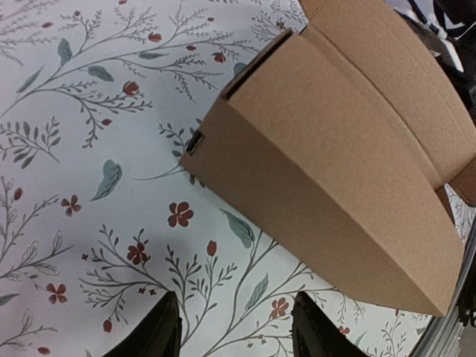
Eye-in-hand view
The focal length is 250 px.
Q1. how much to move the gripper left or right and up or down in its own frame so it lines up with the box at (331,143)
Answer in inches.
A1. right by 1.3 inches, up by 2.4 inches

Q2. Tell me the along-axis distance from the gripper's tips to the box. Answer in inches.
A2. 0.8 inches

